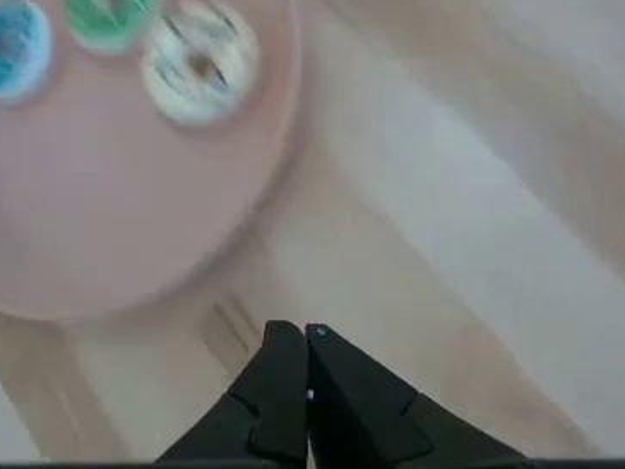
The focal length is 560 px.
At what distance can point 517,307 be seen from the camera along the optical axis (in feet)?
0.657

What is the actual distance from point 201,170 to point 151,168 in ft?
0.083

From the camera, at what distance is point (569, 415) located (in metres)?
0.192

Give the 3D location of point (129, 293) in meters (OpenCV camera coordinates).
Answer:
(-0.069, 0.022, 0.202)

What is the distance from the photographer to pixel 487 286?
0.203 metres

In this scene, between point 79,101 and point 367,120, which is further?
point 79,101

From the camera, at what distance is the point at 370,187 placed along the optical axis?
21.7 cm

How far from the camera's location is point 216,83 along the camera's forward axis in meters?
0.212

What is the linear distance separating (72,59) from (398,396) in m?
0.235

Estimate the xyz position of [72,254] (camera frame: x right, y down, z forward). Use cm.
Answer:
(-10.1, 0.8, 22.4)

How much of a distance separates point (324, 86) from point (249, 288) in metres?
0.087

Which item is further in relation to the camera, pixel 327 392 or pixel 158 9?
pixel 158 9

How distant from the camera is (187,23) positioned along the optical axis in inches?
8.63

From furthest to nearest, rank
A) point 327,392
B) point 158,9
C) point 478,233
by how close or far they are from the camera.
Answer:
point 158,9 > point 478,233 > point 327,392

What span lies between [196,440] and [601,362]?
6.73 inches

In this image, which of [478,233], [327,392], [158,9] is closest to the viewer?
[327,392]

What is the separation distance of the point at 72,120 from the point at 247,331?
125mm

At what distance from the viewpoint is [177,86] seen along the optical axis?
0.215 meters

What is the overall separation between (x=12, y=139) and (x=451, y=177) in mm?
196

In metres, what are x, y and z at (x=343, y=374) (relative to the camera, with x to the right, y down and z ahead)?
(0.004, 0.021, 0.083)

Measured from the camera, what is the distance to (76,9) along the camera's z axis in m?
0.234

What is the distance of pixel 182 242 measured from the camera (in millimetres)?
211

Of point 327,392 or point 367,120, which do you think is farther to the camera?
point 367,120
